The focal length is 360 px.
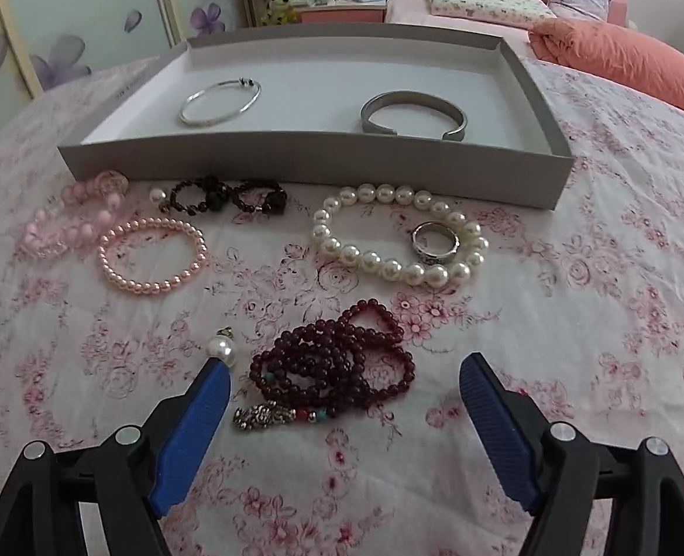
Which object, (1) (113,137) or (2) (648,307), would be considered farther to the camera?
(1) (113,137)

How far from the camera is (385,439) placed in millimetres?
111

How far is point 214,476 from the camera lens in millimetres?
105

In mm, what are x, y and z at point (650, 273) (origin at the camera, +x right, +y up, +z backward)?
(163, 1, -139)

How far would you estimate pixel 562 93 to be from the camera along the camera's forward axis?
0.253 metres

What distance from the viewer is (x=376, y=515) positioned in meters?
0.096

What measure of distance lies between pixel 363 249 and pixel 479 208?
0.065 metres

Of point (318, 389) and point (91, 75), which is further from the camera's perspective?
point (91, 75)

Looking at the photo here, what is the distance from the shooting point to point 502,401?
85mm

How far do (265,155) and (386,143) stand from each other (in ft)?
0.201

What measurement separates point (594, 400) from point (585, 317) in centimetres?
3.8

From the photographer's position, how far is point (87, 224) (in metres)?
0.169

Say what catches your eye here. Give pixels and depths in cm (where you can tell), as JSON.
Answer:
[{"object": "thin silver bangle", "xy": [184, 115]}, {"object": "pink pearl bracelet", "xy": [154, 288]}, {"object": "white pearl bracelet", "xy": [394, 269]}, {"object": "silver cuff", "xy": [412, 98], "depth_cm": 22.5}, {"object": "ring", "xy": [435, 240]}, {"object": "pearl earring", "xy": [225, 351]}]

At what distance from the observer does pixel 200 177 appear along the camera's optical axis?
0.192m

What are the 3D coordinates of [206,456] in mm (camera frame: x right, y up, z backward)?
(-48, -63, -109)

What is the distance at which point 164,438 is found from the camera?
7.3 centimetres

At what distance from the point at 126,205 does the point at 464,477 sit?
0.736 ft

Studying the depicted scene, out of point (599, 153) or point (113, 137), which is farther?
point (113, 137)
